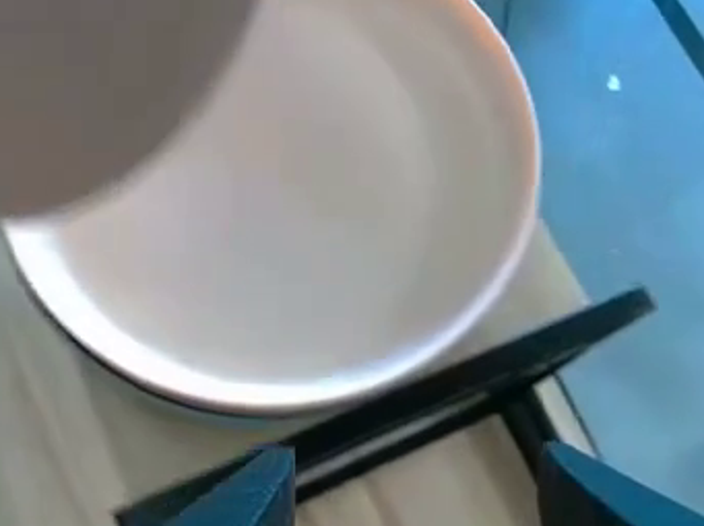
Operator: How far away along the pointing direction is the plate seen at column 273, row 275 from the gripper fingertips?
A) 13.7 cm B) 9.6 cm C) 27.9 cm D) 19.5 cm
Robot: A
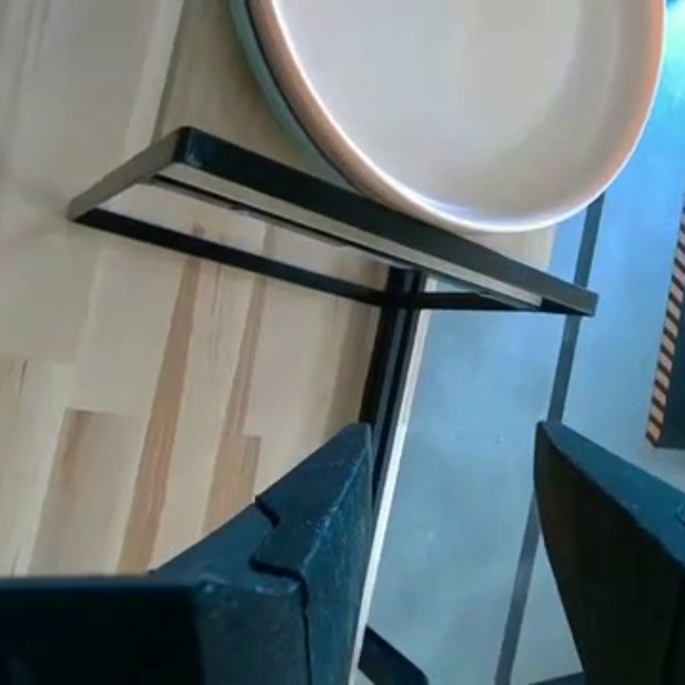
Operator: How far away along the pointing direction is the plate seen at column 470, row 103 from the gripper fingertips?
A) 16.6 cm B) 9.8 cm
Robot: A
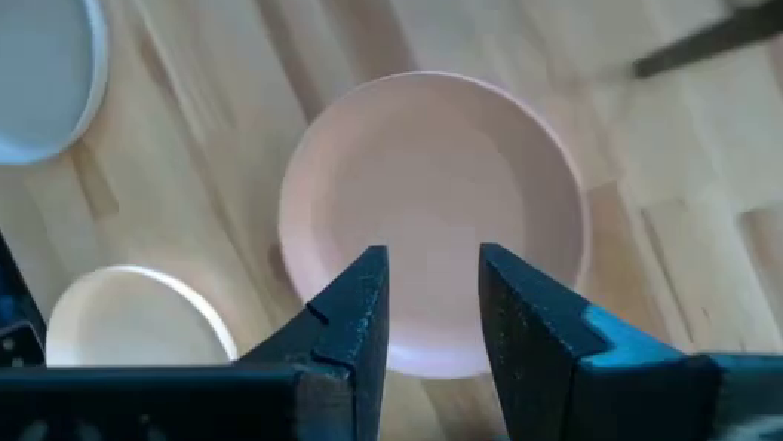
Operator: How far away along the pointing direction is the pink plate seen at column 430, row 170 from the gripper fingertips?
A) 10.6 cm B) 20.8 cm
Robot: B
